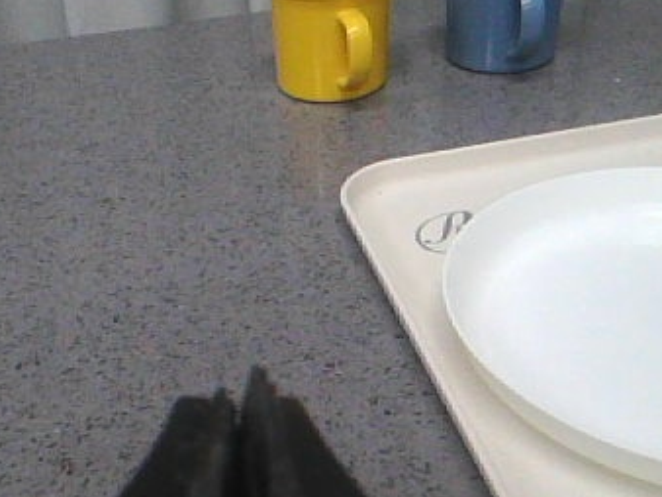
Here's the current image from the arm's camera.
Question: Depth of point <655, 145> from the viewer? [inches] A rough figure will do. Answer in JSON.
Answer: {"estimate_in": 20}

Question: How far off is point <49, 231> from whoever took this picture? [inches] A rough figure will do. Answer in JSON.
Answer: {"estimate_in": 18}

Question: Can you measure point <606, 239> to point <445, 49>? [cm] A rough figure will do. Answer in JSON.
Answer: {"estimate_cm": 24}

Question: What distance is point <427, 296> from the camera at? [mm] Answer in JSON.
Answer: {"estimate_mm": 401}

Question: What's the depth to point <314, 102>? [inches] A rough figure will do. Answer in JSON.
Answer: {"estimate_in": 23}

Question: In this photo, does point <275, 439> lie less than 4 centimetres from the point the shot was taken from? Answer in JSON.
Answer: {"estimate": false}

